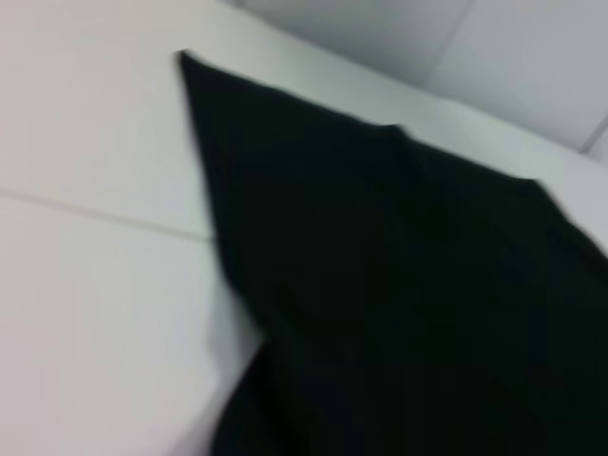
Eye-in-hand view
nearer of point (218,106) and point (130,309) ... point (130,309)
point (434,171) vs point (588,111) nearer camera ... point (434,171)
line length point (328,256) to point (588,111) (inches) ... 37.2
